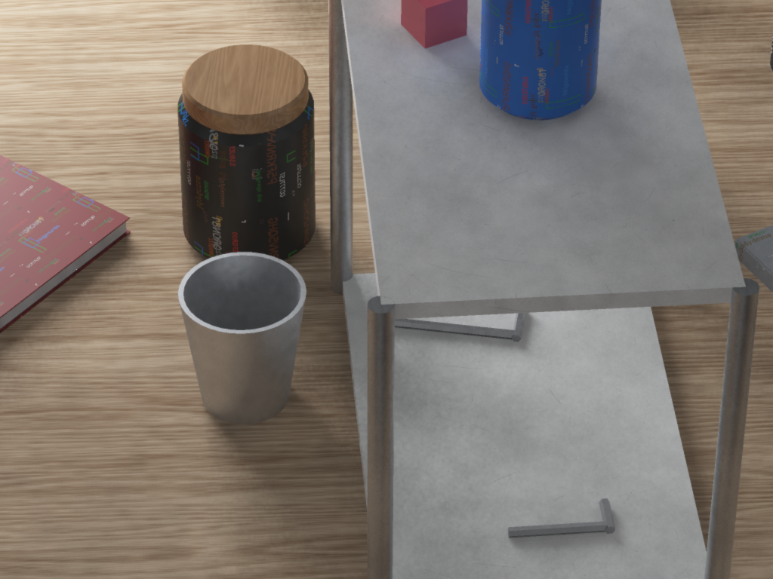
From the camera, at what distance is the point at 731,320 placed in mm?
1629

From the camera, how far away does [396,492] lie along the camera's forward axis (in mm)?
1818

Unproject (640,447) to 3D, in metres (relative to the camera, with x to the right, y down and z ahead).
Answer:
(0.147, 0.091, 1.848)

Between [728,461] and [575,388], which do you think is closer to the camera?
[728,461]

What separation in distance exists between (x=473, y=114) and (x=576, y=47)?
0.072 meters

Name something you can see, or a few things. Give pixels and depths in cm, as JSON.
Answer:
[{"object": "jar", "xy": [247, 153], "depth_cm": 192.5}]

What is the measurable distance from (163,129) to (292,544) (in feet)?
1.315

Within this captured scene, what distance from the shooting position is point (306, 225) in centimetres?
198.7

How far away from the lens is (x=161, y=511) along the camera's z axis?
182.0 cm

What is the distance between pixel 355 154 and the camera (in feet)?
6.823

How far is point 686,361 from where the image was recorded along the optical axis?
6.307 ft

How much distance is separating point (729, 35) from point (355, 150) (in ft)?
0.938

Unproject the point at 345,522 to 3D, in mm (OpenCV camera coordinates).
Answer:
(-23, 132, 1813)

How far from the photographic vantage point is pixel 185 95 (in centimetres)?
193.1

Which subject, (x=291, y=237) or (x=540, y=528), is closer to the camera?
(x=540, y=528)

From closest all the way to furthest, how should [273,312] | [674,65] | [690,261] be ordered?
[690,261]
[674,65]
[273,312]

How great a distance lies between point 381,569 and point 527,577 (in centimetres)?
9.5

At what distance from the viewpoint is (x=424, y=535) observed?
5.876ft
